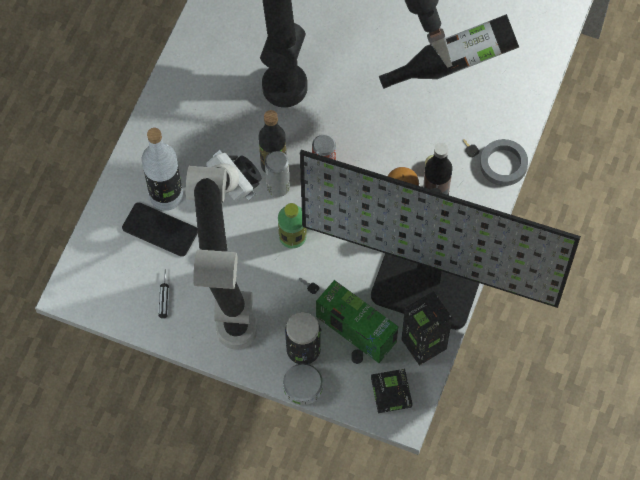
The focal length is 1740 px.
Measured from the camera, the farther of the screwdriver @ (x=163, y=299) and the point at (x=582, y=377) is the point at (x=582, y=377).
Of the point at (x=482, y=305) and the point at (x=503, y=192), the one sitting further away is the point at (x=482, y=305).
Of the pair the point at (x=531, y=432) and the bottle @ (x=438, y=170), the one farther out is the point at (x=531, y=432).
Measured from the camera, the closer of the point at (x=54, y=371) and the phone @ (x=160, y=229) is the phone @ (x=160, y=229).
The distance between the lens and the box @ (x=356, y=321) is 3.72 meters.
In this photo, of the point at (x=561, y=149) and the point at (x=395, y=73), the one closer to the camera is the point at (x=395, y=73).
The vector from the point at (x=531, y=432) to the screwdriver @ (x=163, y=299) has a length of 1.16 meters.
